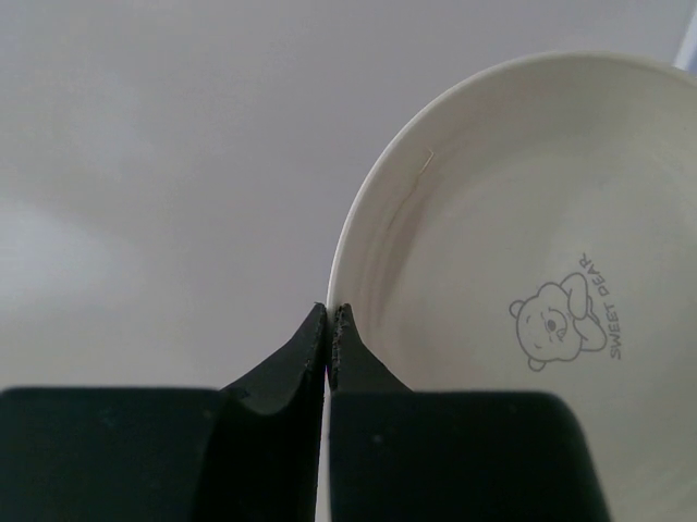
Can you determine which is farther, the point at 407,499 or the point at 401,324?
the point at 401,324

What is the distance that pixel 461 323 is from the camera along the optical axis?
16.8 centimetres

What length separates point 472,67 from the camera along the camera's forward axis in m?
0.355

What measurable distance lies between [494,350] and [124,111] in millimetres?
272

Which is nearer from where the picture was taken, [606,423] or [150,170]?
[606,423]

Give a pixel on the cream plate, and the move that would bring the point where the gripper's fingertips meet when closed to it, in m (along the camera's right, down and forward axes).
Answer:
(523, 272), offset (0.077, -0.014, 0.023)

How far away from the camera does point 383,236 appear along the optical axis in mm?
154

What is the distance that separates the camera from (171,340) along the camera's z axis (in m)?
0.290

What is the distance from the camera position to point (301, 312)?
315 millimetres

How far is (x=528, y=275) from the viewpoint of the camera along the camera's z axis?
0.568ft

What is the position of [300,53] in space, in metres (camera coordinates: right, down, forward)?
(-0.036, -0.156, 0.315)

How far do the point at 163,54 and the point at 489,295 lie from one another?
267 millimetres

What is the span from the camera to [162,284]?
0.288 meters

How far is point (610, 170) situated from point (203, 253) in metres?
0.243

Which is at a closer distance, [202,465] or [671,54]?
[202,465]

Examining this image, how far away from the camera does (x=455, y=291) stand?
6.56 inches

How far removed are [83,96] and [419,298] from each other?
25.9 cm

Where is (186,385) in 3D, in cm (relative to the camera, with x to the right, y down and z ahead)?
(-11.1, 8.3, 29.2)
